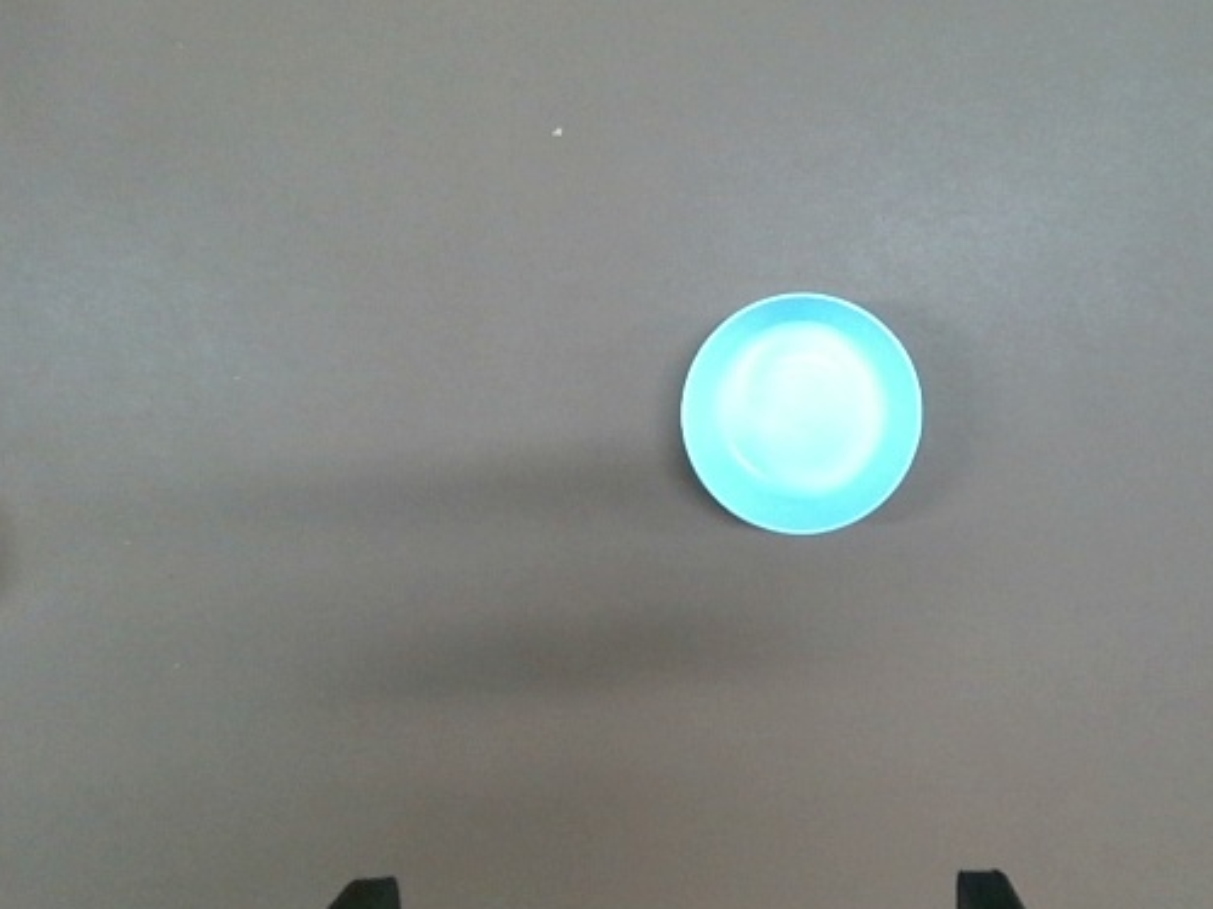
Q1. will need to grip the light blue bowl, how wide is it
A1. 121 millimetres

